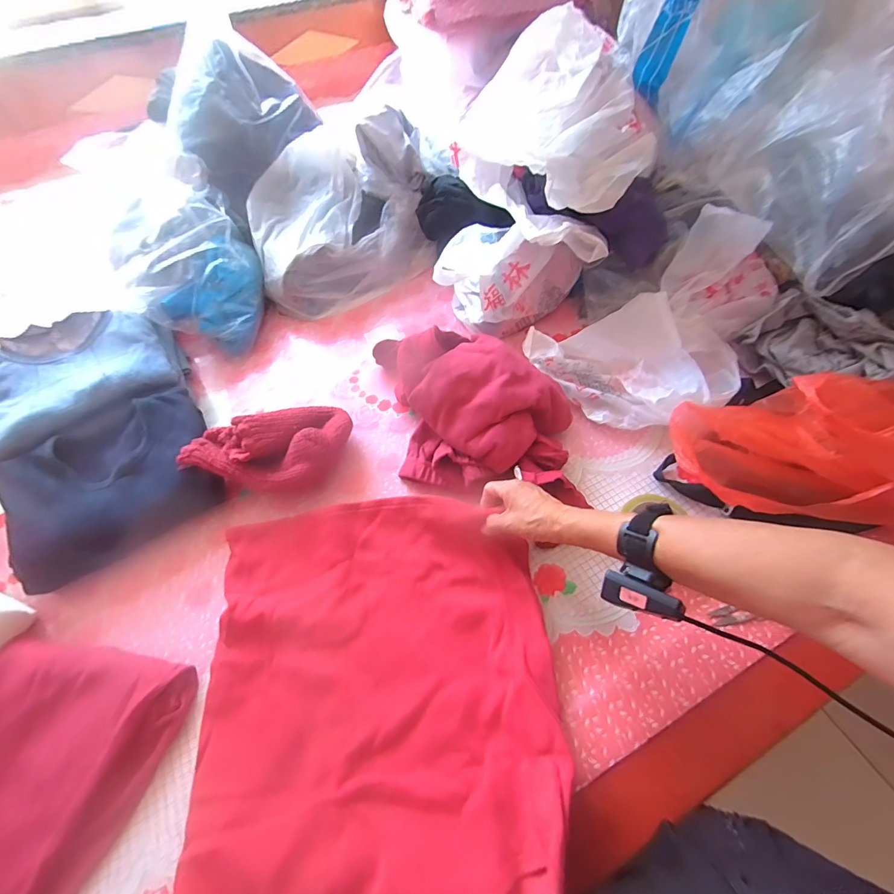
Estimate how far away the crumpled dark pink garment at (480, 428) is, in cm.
63.8
